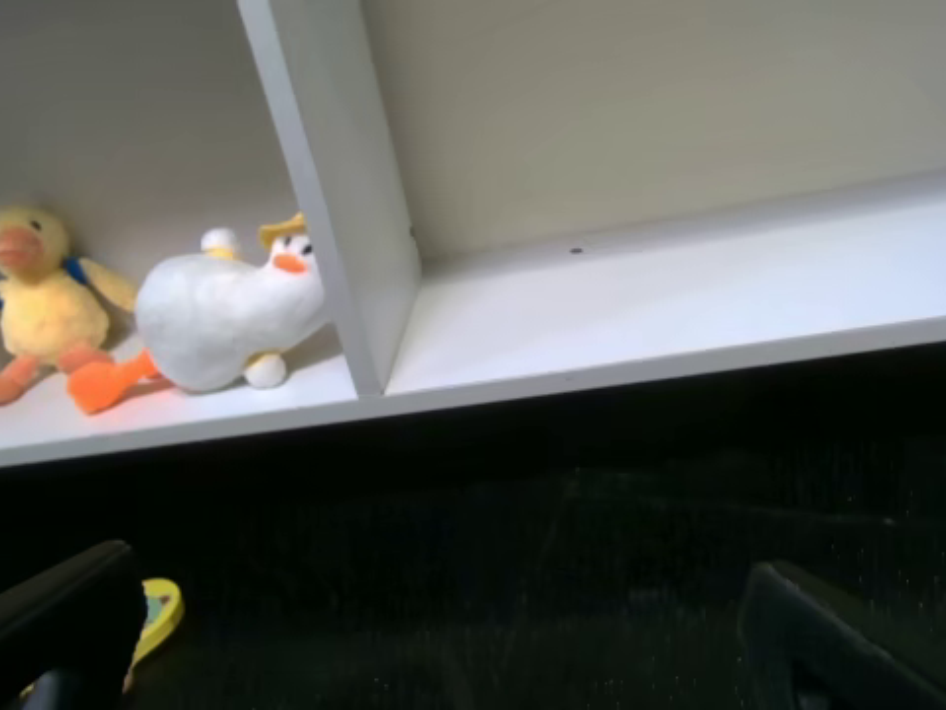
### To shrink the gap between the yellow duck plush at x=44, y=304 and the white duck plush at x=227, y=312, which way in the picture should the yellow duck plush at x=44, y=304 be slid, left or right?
Right.

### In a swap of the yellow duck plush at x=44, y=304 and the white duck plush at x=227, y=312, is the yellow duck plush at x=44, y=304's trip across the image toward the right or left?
Right.

